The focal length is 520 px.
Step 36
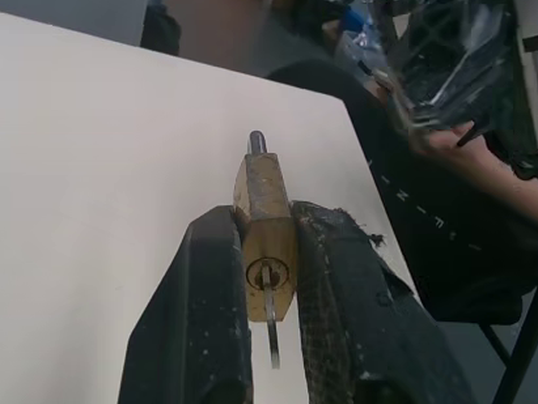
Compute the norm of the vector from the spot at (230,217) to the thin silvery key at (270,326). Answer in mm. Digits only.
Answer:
22
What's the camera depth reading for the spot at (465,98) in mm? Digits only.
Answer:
162
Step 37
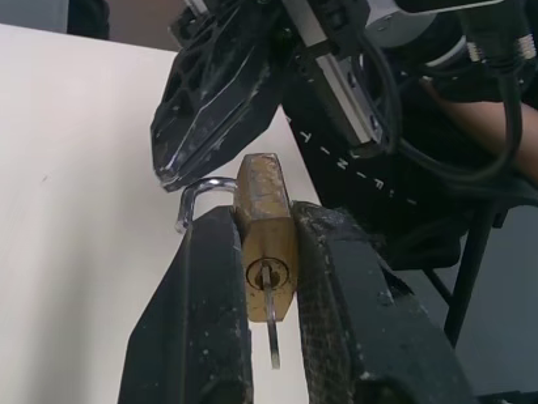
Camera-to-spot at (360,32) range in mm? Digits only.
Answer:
154
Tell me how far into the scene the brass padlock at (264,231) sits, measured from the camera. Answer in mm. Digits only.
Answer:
94
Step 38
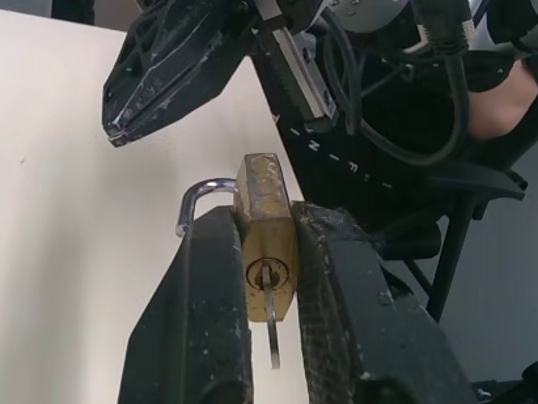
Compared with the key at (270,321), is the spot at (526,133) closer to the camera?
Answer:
nope
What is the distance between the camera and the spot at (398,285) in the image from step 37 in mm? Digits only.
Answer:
75
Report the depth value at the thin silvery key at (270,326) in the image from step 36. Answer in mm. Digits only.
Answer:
98
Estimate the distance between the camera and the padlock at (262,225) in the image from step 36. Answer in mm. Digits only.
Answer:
94
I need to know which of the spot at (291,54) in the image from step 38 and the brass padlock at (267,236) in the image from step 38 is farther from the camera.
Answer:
spot at (291,54) in the image from step 38
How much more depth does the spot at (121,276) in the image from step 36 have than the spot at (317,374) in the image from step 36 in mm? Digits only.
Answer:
196
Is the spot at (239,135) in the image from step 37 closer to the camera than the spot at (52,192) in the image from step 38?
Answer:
yep
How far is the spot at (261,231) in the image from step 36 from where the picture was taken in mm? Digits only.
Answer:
94
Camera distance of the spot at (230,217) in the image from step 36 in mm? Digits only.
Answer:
93
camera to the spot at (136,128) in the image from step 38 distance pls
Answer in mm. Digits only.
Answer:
133
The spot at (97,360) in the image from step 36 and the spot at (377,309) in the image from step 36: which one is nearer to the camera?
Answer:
spot at (377,309) in the image from step 36
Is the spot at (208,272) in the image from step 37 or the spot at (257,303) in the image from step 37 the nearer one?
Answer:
spot at (208,272) in the image from step 37
